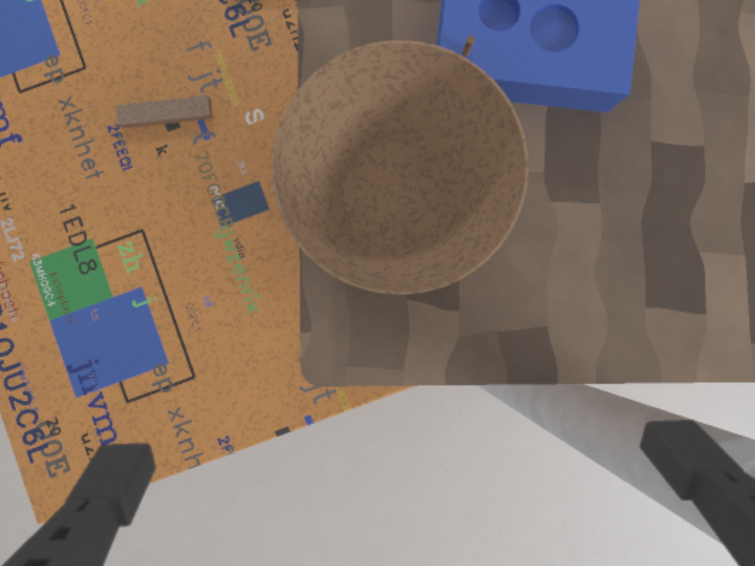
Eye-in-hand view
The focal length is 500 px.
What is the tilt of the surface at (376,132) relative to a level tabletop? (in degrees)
51 deg
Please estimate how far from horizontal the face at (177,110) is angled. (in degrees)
1 deg
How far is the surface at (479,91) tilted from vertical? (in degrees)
18 deg
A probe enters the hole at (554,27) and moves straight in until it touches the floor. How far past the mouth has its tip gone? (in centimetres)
0.6 cm
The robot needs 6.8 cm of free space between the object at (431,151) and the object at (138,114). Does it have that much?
yes
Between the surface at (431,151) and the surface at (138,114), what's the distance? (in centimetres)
23.6 cm
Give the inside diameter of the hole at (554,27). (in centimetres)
3.6 cm
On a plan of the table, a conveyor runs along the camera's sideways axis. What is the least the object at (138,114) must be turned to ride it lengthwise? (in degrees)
6 deg
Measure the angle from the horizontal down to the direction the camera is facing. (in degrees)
86 deg
